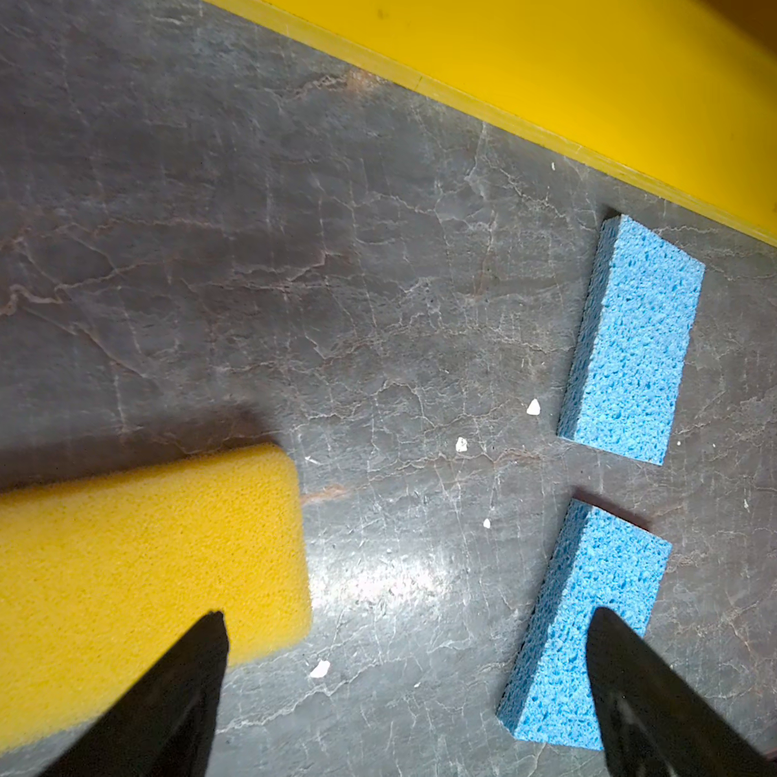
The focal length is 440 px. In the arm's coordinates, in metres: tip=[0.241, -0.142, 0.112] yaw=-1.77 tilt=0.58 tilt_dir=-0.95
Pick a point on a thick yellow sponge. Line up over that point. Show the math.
Thick yellow sponge: at (46, 586)
Where the gripper would land: (302, 499)
Error right in the picture ~ -0.082 m
Error up in the picture ~ -0.008 m
Picture right, in the arm's axes = (cos(yaw), sin(yaw)) = (cos(-1.77), sin(-1.77)) = (-0.198, -0.980)
Picture up, in the arm's axes = (-sin(yaw), cos(yaw)) = (0.980, -0.198)
Move = error right * picture right + error up * picture up = -0.082 * (-0.198, -0.980) + (-0.008) * (0.980, -0.198) = (0.008, 0.082) m
New position = tip + move = (0.241, -0.142) + (0.008, 0.082) = (0.249, -0.060) m
Length of the move = sqrt(0.008**2 + 0.082**2) = 0.082 m
Already lined up (within 0.02 m)? 0.082 >= 0.02, so no
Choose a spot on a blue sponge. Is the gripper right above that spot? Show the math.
Blue sponge: at (607, 564)
Where the gripper would land: (302, 499)
Error right in the picture ~ 0.168 m
Error up in the picture ~ -0.053 m
Picture right, in the arm's axes = (cos(yaw), sin(yaw)) = (cos(-1.77), sin(-1.77)) = (-0.198, -0.980)
Picture up, in the arm's axes = (-sin(yaw), cos(yaw)) = (0.980, -0.198)
Move = error right * picture right + error up * picture up = 0.168 * (-0.198, -0.980) + (-0.053) * (0.980, -0.198) = (-0.085, -0.154) m
New position = tip + move = (0.241, -0.142) + (-0.085, -0.154) = (0.156, -0.296) m
Length of the move = sqrt((-0.085)**2 + (-0.154)**2) = 0.176 m
Lined up (within 0.02 m)? 0.176 >= 0.02, so no
